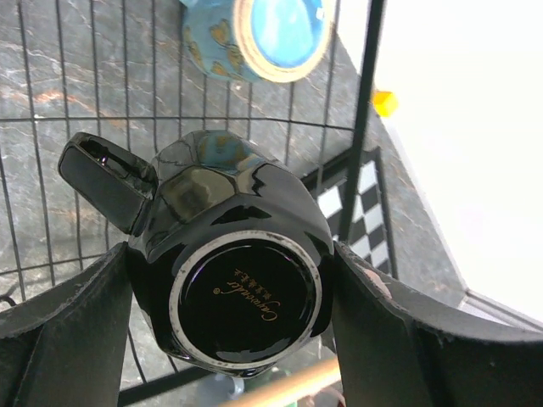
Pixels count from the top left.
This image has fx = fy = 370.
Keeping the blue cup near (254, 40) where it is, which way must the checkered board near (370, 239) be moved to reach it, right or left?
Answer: left
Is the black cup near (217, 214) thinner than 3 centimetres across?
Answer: no
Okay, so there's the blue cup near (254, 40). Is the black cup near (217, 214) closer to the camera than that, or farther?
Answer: closer
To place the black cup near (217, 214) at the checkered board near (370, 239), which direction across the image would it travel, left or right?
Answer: right
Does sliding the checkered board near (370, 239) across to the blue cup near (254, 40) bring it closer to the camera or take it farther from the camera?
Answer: closer
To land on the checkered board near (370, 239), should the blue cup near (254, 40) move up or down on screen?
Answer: down
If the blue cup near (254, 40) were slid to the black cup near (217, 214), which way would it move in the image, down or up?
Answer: down
